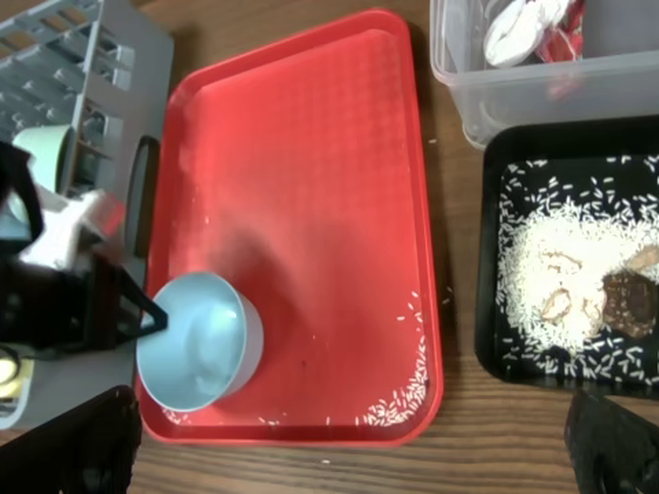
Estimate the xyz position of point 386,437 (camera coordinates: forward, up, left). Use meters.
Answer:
(0.335, -0.144, -0.044)

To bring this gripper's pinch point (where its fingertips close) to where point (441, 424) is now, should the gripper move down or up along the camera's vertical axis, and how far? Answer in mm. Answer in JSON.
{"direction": "down", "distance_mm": 99}

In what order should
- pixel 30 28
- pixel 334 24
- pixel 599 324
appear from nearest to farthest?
1. pixel 599 324
2. pixel 334 24
3. pixel 30 28

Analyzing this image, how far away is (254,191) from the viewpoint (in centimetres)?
46.2

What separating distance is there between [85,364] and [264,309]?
0.573ft

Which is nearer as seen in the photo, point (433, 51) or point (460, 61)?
point (433, 51)

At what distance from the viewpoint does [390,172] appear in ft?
1.322

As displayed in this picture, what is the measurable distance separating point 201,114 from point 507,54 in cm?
34.1

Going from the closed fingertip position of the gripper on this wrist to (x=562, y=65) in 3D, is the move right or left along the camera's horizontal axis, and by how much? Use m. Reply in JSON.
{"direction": "right", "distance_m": 0.136}

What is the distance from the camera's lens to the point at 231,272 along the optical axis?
1.464 ft

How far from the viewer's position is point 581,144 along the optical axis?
1.059 feet

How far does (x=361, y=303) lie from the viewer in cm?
37.9

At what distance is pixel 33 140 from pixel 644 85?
0.506 meters

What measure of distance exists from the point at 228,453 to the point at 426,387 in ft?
0.623

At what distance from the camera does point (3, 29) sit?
0.588m

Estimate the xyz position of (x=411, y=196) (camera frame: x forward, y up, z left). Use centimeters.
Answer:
(38.8, 4.4, -7.2)

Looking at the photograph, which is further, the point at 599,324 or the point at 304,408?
the point at 304,408

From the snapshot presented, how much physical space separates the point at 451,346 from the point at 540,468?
0.330 feet

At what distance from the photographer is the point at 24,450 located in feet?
0.220

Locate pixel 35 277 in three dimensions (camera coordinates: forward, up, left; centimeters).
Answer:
(29.8, -2.0, 19.1)

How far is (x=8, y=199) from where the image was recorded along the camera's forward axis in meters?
0.285

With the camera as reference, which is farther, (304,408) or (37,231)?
(304,408)

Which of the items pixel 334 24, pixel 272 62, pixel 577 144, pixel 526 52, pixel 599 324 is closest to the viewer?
pixel 599 324

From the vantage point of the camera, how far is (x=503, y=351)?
0.322 metres

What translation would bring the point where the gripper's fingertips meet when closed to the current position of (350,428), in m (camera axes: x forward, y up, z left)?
(0.258, -0.110, -0.013)

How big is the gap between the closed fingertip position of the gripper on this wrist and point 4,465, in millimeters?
59

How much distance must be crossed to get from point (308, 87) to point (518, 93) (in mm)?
243
